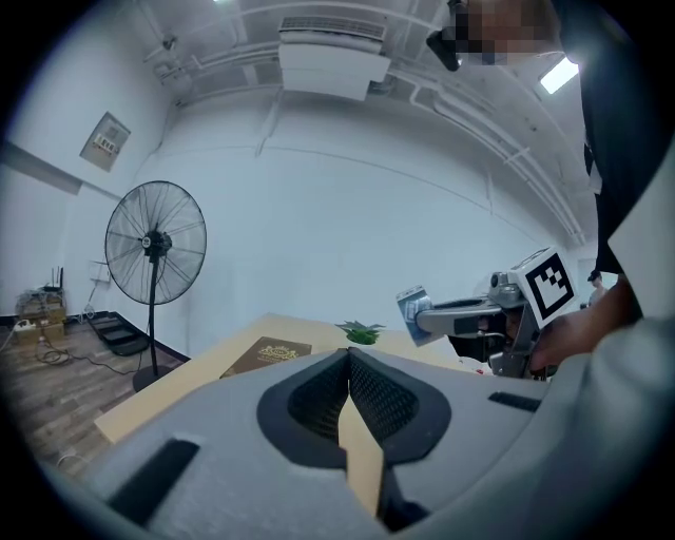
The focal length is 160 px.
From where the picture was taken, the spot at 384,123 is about 1.32 m away.
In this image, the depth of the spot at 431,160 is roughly 1.35 m.
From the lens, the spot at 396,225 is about 1.26 m away.
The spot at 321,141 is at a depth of 1.23 m.
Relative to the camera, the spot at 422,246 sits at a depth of 1.27 m.
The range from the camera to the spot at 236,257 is 1.11 m.
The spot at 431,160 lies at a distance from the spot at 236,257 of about 2.07 m.
